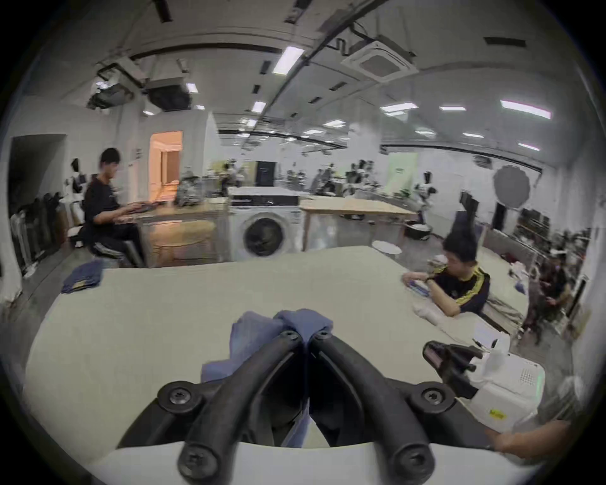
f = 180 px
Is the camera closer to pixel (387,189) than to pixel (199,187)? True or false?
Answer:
False
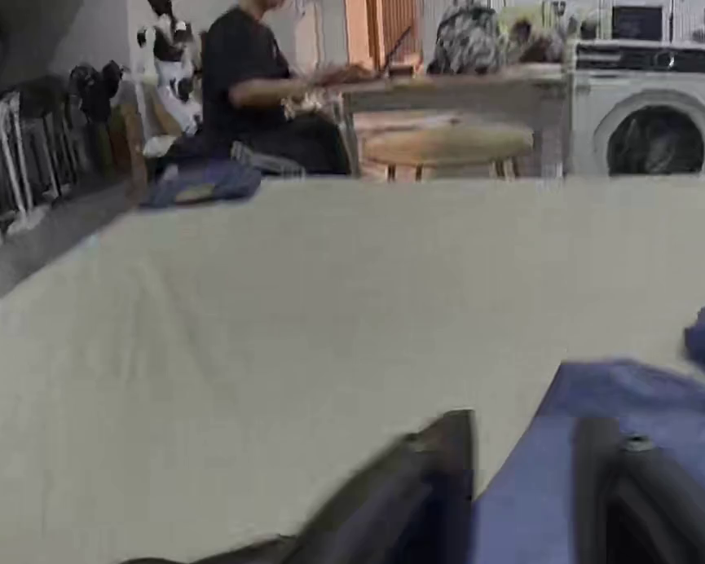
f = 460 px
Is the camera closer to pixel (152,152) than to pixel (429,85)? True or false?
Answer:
False
